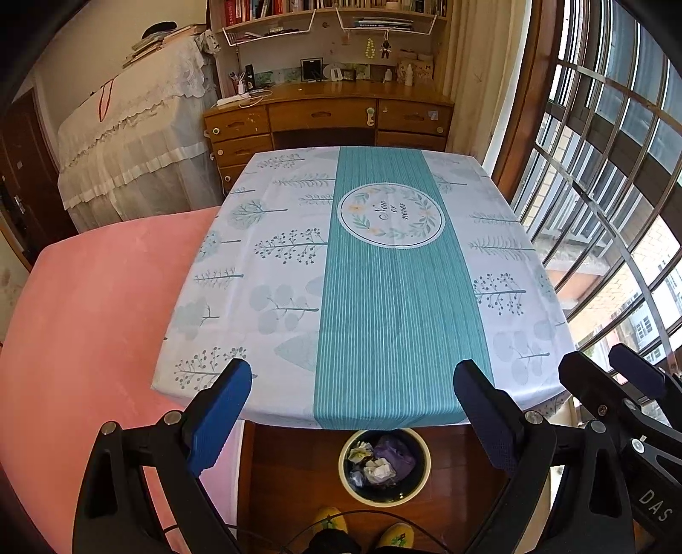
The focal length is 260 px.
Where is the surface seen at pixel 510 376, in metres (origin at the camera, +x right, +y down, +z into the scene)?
(0.219, 0.116, 0.304)

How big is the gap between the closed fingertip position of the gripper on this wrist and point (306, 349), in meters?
0.214

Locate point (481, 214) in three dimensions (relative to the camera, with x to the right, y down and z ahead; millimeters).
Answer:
(279, -168, 500)

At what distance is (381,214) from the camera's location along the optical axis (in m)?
0.485

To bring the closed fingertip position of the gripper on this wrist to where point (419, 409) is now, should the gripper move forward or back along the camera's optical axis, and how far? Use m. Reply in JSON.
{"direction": "forward", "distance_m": 0.156}

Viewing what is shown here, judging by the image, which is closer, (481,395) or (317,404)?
(481,395)

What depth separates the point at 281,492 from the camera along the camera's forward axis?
0.716 metres

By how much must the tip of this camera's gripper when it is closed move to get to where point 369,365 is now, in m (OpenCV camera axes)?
(0.022, 0.056, 0.190)

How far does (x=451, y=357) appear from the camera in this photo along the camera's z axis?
1.062 feet

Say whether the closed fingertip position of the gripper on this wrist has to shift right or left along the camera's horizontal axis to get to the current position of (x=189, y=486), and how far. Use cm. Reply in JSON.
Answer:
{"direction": "left", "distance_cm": 4.0}

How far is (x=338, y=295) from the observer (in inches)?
14.97

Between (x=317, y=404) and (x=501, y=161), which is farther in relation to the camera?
(x=501, y=161)

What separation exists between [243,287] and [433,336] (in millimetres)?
294

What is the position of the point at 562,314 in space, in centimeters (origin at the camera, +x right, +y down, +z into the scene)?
(37.4, 3.9, 35.7)

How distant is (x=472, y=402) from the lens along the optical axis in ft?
0.296

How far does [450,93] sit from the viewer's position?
0.927 metres

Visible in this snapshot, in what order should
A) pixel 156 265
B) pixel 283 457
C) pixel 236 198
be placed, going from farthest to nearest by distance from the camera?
pixel 283 457, pixel 156 265, pixel 236 198

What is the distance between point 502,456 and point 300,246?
0.419 m

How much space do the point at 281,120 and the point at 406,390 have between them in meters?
1.230

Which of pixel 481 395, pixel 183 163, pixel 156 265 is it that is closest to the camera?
pixel 481 395

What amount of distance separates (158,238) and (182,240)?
0.128 meters

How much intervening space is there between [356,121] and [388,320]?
105.0cm

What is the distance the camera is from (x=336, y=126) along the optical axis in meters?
1.042

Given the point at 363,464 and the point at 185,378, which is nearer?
the point at 185,378

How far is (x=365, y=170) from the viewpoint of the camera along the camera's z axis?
0.588 metres

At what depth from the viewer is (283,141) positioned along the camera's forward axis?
1.101m

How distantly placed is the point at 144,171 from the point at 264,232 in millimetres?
1297
